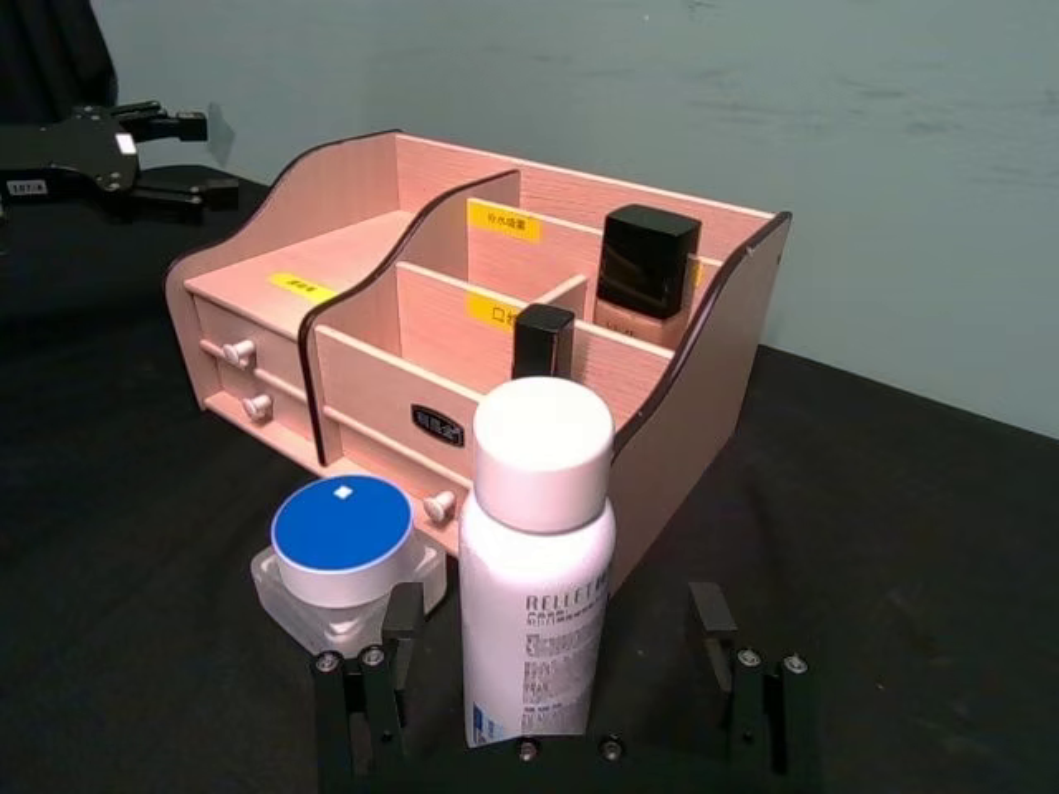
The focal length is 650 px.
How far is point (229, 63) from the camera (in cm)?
74.7
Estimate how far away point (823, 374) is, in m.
0.462
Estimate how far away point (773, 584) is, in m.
0.304
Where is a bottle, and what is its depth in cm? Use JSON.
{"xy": [538, 516], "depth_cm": 15.9}
